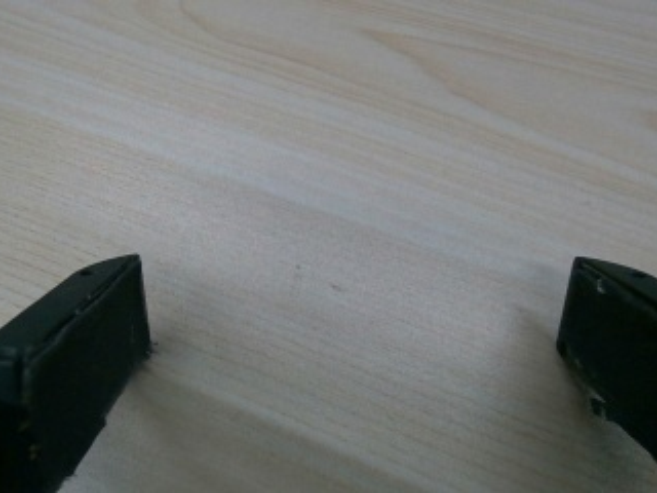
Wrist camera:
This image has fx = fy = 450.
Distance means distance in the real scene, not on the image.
Q: So how far is the spot at <226, 424> from the spot at <60, 81>? Tell me briefly.
A: 11.6 cm or so.
Q: How far is the spot at <639, 62> from the spot at <582, 348>? Tell me briefly.
A: Estimated: 11.3 cm.
Q: Estimate how far from the lens the spot at <163, 222> is. Tell me briefly.
A: Depth: 11.3 cm.
Q: In this picture, how far from the camera is the spot at <224, 360>? Tell me briefly.
A: About 9.8 cm from the camera.
Q: Can you estimate how far the spot at <224, 360> is from the spot at <163, 222>? Tell me briefly.
A: Around 4.0 cm, point to point.
Q: Let me know the depth of the spot at <639, 62>. Tell me briefly.
A: 14.6 cm or so.
